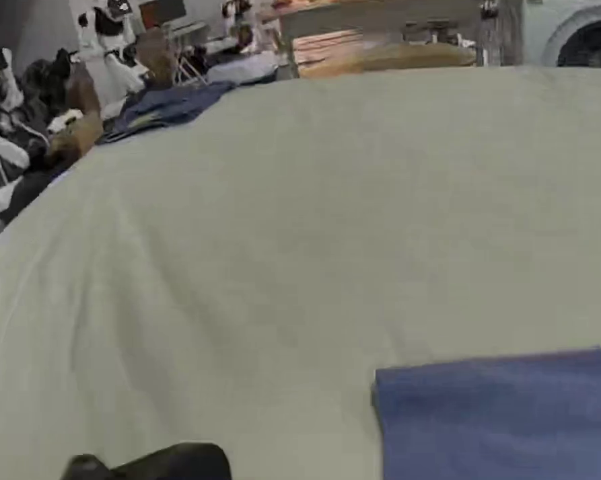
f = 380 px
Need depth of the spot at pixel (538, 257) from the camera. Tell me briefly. Roughly 18.4 centimetres.
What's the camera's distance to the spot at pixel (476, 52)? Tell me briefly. 125.1 centimetres, roughly.
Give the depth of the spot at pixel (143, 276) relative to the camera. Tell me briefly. Depth: 28.4 centimetres.
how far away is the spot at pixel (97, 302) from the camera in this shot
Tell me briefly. I'd estimate 27.8 centimetres.
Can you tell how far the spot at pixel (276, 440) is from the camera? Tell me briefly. Roughly 15.2 centimetres from the viewpoint.
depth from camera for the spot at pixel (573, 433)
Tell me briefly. About 10.3 centimetres.
